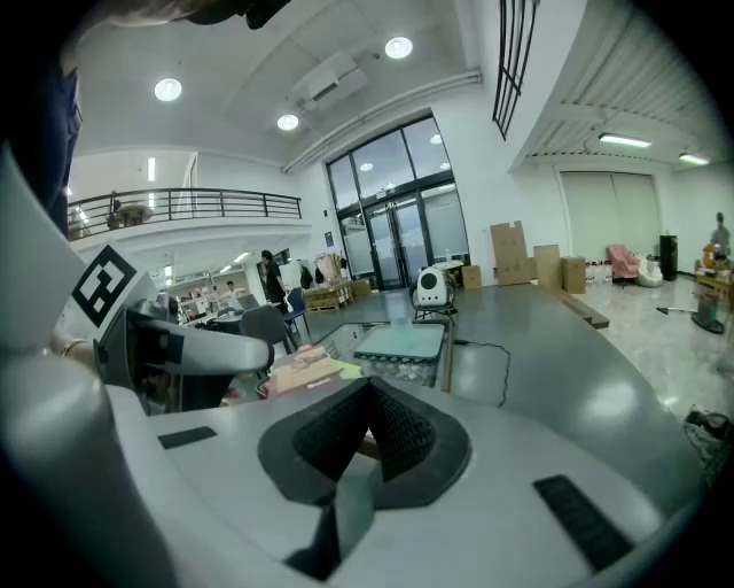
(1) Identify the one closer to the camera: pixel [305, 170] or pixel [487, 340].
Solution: pixel [487, 340]
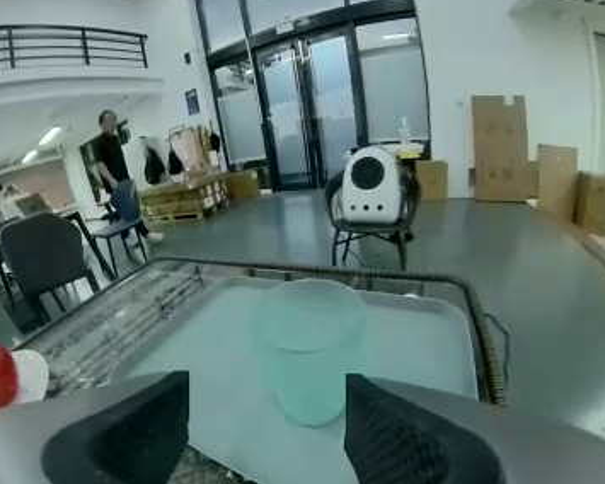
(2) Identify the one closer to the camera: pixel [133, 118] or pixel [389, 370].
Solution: pixel [389, 370]
